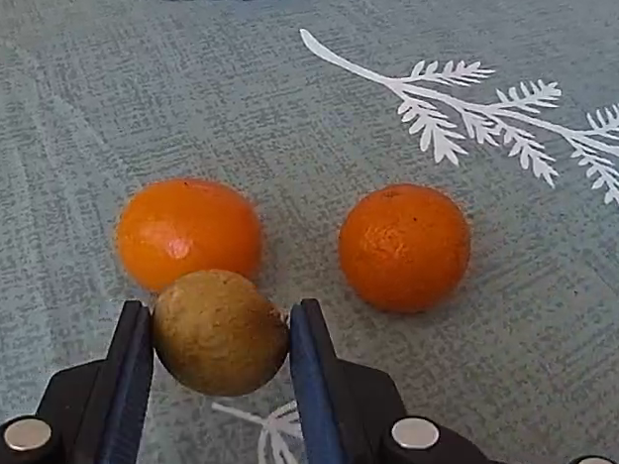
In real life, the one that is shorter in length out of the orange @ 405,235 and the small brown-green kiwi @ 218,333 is the small brown-green kiwi.
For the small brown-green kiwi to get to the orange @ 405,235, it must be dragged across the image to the right.
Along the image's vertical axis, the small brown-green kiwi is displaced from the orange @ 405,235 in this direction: down.
